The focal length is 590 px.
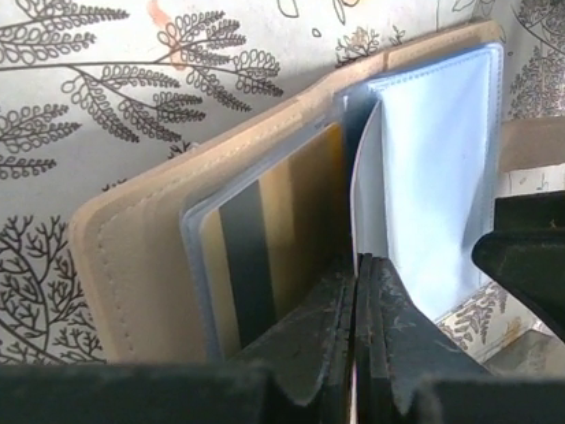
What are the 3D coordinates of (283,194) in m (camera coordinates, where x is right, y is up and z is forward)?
(0.001, 0.004, 0.140)

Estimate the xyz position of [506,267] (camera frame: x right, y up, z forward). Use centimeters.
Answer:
(7.8, -1.9, 19.5)

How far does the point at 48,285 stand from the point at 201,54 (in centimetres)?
5.3

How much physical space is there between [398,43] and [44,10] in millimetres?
97

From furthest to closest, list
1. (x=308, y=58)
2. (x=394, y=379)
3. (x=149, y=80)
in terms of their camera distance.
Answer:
(x=308, y=58) > (x=149, y=80) > (x=394, y=379)

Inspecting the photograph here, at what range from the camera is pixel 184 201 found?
12.2 cm

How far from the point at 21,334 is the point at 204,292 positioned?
3.3cm

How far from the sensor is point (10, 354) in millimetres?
115

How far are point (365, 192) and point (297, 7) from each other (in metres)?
0.05

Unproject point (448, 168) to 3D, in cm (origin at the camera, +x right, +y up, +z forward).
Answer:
(5.4, 1.4, 18.7)

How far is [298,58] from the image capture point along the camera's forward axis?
140mm

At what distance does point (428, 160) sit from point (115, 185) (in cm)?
10.0

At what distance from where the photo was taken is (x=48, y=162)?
0.357 feet

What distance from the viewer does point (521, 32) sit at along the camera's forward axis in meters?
0.21

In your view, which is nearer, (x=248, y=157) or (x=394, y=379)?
(x=394, y=379)

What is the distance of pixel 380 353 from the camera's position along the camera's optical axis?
0.08 meters

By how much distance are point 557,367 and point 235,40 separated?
0.798 ft

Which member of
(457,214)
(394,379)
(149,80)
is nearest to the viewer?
(394,379)

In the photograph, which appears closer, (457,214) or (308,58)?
(308,58)

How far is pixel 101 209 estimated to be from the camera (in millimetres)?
113

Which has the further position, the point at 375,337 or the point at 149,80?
the point at 149,80

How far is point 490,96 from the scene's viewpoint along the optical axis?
0.623 ft

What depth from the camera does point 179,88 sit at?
0.12 metres
